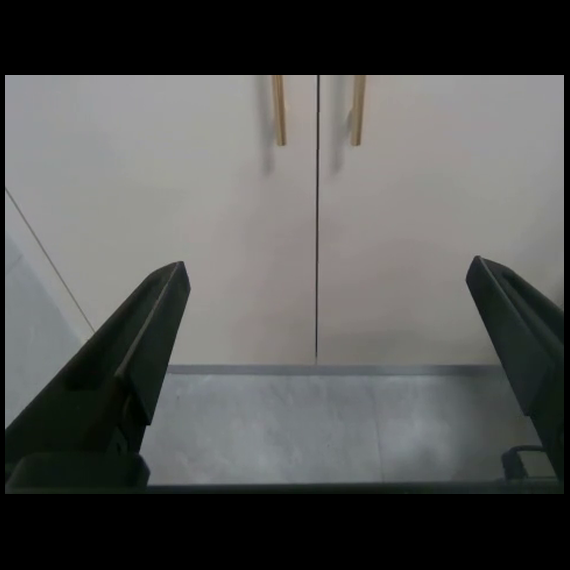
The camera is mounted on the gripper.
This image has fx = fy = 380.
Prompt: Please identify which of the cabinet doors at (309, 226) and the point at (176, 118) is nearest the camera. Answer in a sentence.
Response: Of the cabinet doors at (309, 226) and the point at (176, 118), the one in front from the camera's view is the point at (176, 118).

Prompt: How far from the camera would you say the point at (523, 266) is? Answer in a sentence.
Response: The estimated depth of the point at (523, 266) from the camera is 0.515 m.

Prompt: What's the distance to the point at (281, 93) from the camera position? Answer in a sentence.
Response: Seen from the camera, the point at (281, 93) lies at a depth of 0.348 m.

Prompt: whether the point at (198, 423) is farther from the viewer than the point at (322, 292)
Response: yes

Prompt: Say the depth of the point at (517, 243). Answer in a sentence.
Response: The camera is separated from the point at (517, 243) by 0.489 m.

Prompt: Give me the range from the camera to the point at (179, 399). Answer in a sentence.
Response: The distance from the camera to the point at (179, 399) is 0.771 m.

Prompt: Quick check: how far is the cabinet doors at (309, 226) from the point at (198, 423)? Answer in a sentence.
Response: The distance from the cabinet doors at (309, 226) to the point at (198, 423) is 0.468 m.

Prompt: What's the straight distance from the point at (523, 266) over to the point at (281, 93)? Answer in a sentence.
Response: The point at (523, 266) and the point at (281, 93) are 0.406 m apart.

